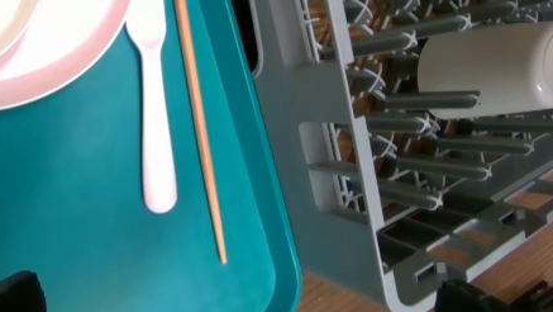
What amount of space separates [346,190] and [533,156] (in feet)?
0.85

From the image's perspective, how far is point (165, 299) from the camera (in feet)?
0.92

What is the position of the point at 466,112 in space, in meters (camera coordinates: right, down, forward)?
(0.143, -0.033, 0.325)

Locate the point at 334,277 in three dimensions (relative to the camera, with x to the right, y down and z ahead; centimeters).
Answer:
(4.0, 8.5, 29.4)

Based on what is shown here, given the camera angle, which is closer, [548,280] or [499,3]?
[499,3]

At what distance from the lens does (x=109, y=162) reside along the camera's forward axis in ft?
0.83

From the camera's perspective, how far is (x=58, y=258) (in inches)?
9.56

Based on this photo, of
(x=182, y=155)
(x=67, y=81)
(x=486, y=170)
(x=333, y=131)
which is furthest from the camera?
(x=486, y=170)

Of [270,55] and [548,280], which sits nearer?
[270,55]

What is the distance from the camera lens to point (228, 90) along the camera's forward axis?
0.29 meters

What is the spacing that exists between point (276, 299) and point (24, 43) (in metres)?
0.25

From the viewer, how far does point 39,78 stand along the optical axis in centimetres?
21.9

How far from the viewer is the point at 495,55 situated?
0.29 m

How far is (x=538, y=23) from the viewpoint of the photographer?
287 millimetres

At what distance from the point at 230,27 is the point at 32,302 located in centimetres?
22.1

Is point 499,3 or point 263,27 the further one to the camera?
point 499,3

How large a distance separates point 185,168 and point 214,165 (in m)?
0.02

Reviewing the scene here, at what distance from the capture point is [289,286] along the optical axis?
328mm

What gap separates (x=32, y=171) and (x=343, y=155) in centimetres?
18.9

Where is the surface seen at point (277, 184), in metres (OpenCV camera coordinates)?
(0.000, 0.021, 0.307)

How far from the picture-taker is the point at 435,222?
1.174 ft

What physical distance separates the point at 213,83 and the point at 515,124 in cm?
26.9

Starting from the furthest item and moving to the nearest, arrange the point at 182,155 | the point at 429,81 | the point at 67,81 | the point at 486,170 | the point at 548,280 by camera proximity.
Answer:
the point at 548,280 → the point at 429,81 → the point at 486,170 → the point at 182,155 → the point at 67,81
